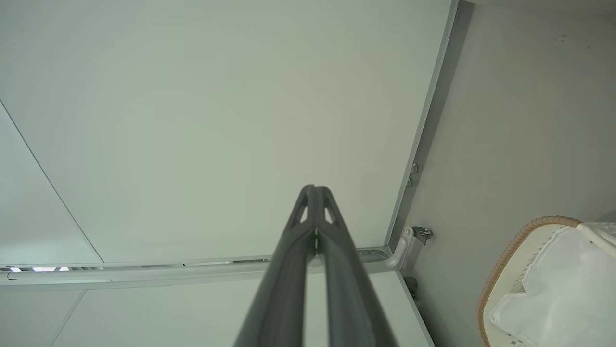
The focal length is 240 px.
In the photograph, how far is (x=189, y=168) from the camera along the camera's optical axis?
0.728 m

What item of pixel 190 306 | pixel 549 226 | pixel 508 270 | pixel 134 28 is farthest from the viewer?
pixel 190 306

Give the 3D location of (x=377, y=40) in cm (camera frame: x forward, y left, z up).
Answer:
(58.6, -17.8, 33.2)

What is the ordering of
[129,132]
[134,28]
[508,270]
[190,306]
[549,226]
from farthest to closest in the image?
[190,306]
[129,132]
[134,28]
[508,270]
[549,226]

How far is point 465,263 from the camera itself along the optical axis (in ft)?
2.135

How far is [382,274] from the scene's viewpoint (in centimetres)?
87.6

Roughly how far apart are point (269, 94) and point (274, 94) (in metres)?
0.012

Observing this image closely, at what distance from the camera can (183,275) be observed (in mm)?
844

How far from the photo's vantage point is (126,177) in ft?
2.387

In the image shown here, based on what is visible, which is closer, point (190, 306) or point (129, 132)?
point (129, 132)

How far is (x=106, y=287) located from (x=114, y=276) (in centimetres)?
5.2

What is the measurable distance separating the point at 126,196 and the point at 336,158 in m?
0.703

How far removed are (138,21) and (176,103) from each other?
0.643ft

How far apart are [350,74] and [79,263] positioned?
1154 mm

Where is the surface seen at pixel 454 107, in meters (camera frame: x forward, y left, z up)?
(0.684, -0.433, 0.193)

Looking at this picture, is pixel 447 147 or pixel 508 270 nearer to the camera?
pixel 508 270

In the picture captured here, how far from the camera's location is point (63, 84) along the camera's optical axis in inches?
22.40

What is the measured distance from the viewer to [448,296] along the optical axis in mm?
723

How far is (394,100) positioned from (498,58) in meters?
0.249

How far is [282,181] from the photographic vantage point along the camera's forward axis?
788mm

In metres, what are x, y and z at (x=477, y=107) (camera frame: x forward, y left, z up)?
(0.599, -0.441, 0.170)

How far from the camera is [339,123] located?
2.288 feet

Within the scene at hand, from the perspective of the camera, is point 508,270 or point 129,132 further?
point 129,132
